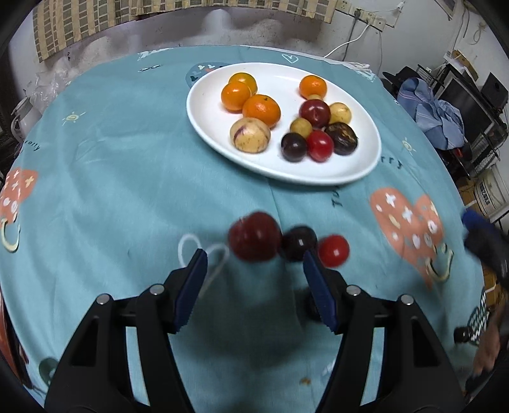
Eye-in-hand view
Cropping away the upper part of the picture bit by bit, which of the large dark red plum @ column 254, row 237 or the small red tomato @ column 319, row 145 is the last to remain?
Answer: The large dark red plum.
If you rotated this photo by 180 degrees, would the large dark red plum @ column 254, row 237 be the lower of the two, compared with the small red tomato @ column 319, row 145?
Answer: No.
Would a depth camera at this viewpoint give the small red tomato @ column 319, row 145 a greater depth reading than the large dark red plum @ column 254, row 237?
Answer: Yes.
